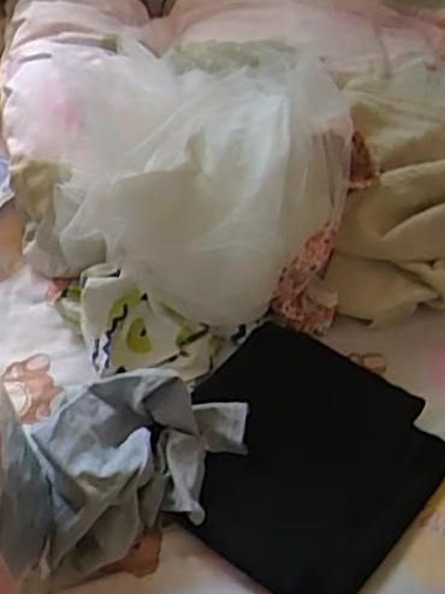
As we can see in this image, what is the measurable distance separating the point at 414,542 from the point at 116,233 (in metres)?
0.447

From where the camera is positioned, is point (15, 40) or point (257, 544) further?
point (15, 40)

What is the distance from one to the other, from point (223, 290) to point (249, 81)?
28.9 cm

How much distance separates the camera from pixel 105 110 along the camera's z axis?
0.819 m

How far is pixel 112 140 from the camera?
0.795 m

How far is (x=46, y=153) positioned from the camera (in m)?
0.833

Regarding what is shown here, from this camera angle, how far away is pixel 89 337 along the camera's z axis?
0.812m

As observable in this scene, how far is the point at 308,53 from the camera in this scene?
0.978 metres

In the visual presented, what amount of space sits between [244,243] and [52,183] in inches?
9.29

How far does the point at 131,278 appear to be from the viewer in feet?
2.664

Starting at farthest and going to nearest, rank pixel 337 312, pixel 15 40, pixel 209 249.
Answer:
pixel 15 40 > pixel 337 312 > pixel 209 249

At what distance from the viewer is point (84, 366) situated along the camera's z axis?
83.7 centimetres

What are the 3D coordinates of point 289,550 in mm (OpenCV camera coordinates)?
(65, 247, 693)

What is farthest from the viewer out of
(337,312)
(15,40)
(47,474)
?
(15,40)

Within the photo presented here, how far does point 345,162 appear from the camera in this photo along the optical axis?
0.817 m

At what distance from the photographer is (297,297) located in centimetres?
85.1

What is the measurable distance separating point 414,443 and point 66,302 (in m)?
0.424

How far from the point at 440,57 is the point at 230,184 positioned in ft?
1.644

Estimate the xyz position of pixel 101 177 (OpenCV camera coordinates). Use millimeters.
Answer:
(-129, -127, 774)

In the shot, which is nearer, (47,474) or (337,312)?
(47,474)

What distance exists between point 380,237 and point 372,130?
0.465ft

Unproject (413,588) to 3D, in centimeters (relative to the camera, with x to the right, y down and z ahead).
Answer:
(17.7, 27.0, 65.7)

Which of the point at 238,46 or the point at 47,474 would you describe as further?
the point at 238,46
